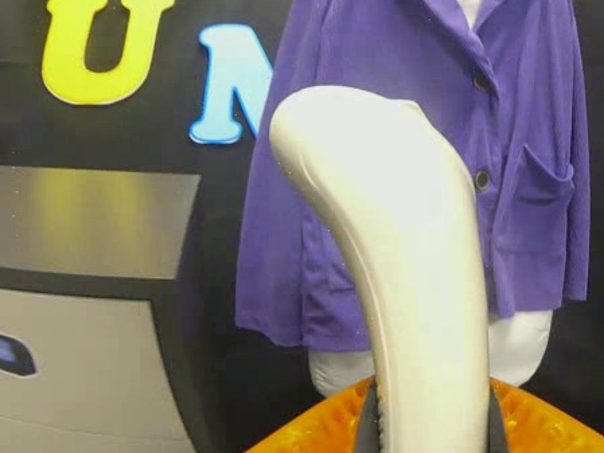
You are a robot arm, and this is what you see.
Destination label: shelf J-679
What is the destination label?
Shelf J-679

The spot at (402,324) to the purple jacket at (435,61), how far? Use a full sentence.
distance from the spot at (402,324) to the purple jacket at (435,61) is roughly 15.6 inches

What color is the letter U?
Yellow

how far away is the spot at (402,324) from the camera in this shot
Use a full sentence.
The distance from the camera to the spot at (402,324) is 4.5 inches.

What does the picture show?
A long, curved cream-colored object stands in front of a purple jacket on a white form, with colorful letters on a black backdrop and a grey and white object at the left.

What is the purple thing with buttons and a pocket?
It is a jacket.

What's the camera's distance to the purple jacket at (435,61)? Use a full sentence.
The range from the camera to the purple jacket at (435,61) is 16.4 inches.

